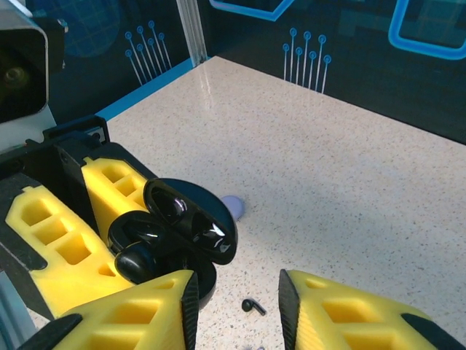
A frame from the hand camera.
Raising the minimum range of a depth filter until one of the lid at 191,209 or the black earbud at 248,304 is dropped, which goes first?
the lid

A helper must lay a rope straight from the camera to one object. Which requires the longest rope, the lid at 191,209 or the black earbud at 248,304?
the black earbud

